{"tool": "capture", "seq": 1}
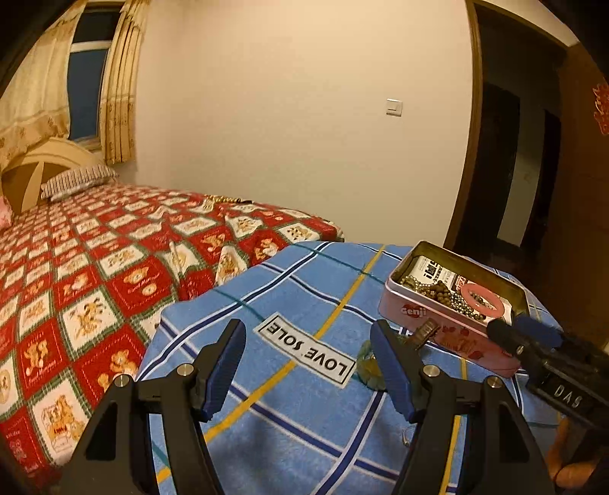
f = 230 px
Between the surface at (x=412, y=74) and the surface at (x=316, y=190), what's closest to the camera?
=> the surface at (x=412, y=74)
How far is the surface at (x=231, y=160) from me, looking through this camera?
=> 1.57 meters
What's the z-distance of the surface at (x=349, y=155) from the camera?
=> 1.24 meters
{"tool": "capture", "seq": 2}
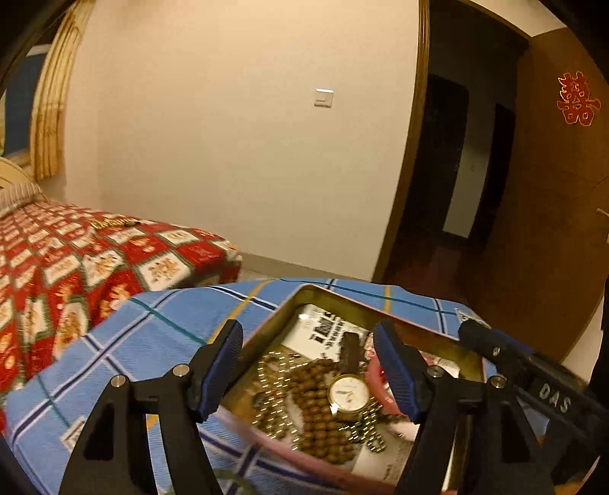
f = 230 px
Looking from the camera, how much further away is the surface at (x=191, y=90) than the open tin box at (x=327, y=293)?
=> 0.76 meters
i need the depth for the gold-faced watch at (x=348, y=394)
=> 0.16 meters
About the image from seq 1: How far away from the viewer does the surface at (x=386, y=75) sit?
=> 0.93 meters
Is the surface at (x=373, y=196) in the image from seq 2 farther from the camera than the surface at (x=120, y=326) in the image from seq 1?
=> yes
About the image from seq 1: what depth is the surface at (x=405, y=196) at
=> 1.22 meters
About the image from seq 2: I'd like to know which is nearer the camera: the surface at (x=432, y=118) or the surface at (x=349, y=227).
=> the surface at (x=349, y=227)
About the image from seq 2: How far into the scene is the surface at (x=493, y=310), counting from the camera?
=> 1.07 meters
